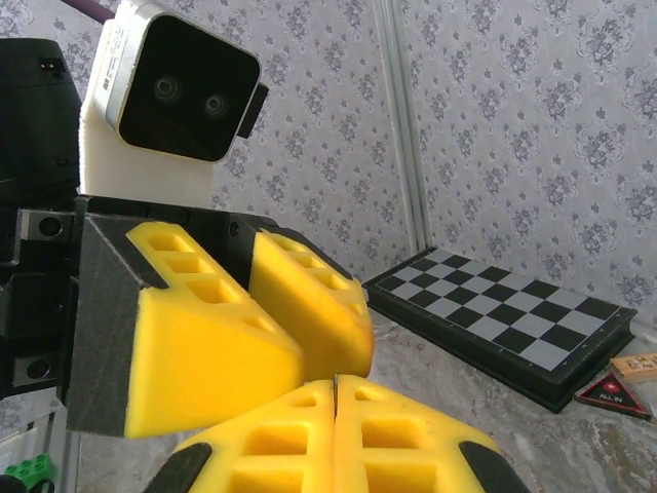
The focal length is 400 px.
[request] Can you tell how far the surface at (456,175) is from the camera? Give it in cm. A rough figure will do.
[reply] approx. 77 cm
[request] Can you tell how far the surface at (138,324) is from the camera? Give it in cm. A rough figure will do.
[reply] approx. 9 cm
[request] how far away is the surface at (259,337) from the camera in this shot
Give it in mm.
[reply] approx. 88 mm
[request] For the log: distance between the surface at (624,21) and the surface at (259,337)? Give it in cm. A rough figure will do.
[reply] approx. 58 cm
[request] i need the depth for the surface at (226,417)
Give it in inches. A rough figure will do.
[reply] approx. 4 in
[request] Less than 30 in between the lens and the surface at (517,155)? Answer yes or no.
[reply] yes
